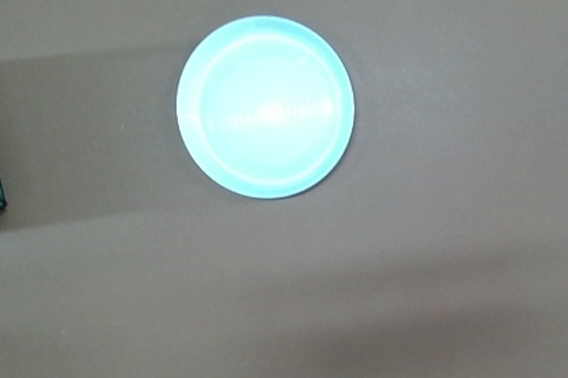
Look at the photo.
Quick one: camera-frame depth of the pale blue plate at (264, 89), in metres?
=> 0.56 m
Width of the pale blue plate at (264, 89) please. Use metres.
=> 0.19 m
